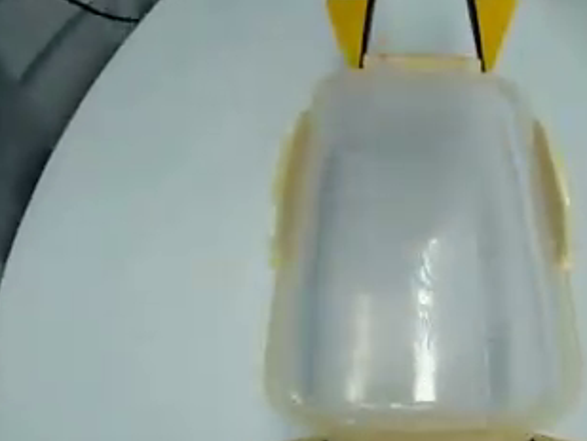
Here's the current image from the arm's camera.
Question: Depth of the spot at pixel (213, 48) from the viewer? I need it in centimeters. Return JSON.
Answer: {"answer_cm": 36.0}

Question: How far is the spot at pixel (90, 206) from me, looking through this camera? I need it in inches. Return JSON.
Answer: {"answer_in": 11.1}

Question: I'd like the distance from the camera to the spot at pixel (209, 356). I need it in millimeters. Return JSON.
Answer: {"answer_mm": 212}

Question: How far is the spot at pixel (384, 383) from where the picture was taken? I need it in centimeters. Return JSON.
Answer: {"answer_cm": 17.0}

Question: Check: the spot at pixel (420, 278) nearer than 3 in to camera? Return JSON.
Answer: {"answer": false}

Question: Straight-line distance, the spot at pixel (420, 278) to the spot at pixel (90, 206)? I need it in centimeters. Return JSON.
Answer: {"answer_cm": 24.3}

